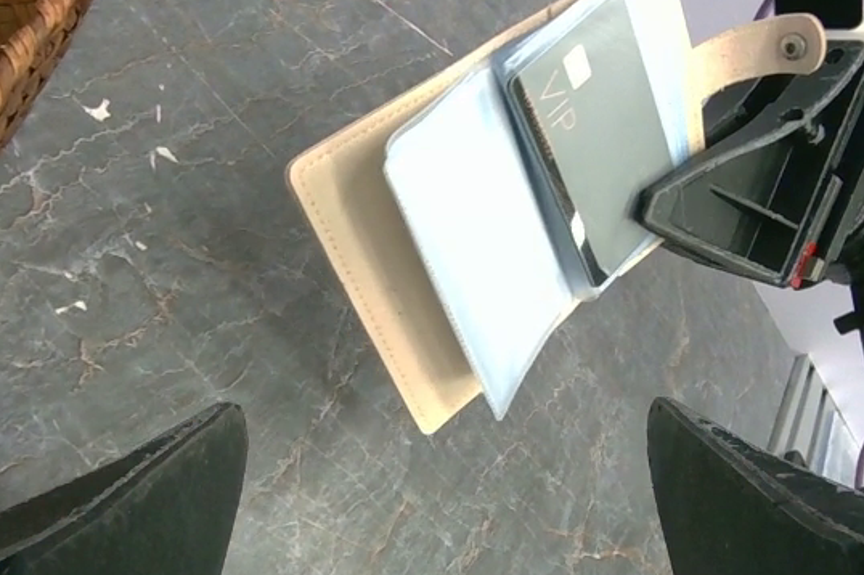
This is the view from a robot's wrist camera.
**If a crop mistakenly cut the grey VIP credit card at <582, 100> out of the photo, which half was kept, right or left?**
left

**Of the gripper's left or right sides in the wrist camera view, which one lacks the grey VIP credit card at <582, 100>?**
left

